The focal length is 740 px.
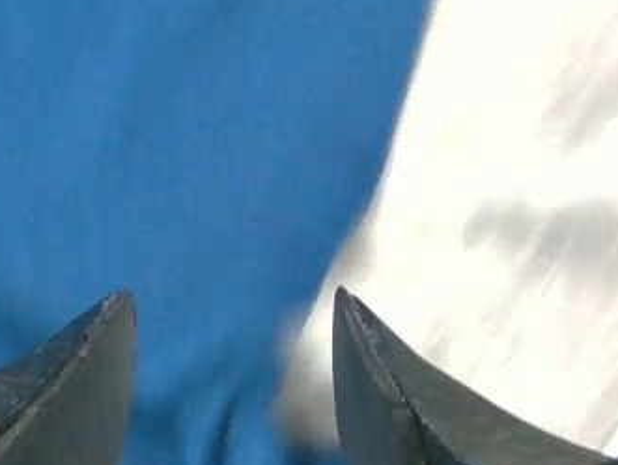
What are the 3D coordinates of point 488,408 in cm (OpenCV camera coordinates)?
(2.2, 2.1, 9.1)

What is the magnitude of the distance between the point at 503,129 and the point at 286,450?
0.421ft

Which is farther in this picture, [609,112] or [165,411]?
[165,411]

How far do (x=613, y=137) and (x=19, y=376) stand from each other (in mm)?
184

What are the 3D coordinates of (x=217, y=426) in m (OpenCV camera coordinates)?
(-0.031, 0.066, 0.248)

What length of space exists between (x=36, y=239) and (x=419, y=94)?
0.410 feet

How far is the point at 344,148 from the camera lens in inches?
8.68

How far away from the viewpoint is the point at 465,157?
223 mm

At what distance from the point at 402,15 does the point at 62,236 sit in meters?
0.121

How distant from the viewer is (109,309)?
0.425 ft

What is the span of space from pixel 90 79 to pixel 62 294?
0.070 m

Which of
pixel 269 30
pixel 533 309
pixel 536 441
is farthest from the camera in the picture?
pixel 533 309

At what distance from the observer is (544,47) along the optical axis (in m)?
0.212

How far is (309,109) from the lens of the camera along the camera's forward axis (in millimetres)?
216

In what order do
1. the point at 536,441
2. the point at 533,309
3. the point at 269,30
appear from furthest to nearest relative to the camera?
the point at 533,309 → the point at 269,30 → the point at 536,441

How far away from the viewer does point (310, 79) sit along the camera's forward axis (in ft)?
0.700

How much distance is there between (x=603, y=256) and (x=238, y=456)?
136 mm

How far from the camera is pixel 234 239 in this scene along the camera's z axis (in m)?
0.225

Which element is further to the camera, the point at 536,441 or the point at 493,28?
the point at 493,28

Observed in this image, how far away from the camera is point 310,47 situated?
21.0 cm

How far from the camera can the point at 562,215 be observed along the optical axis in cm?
22.9

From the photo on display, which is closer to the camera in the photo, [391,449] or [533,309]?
[391,449]

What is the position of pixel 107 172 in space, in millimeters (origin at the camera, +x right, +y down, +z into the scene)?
(-61, -18, 217)
